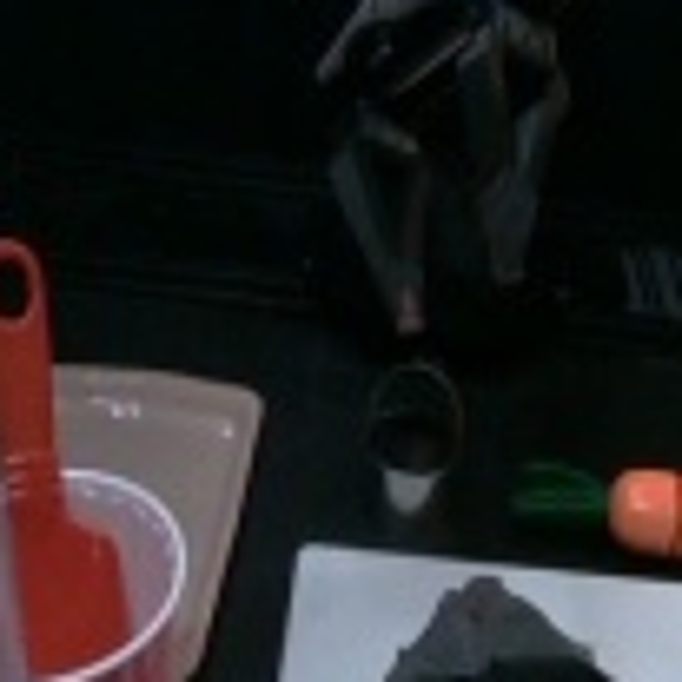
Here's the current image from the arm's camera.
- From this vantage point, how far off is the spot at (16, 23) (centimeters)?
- Close to 98.0 cm.
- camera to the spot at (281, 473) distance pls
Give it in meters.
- Depth: 0.637 m.
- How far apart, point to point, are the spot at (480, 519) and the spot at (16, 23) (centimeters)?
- Looks like 59.6 cm.
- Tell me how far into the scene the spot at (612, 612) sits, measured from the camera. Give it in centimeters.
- 55.5 cm from the camera.
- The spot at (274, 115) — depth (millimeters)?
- Roughly 977 mm from the viewpoint.
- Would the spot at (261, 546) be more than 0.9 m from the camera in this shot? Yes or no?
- no
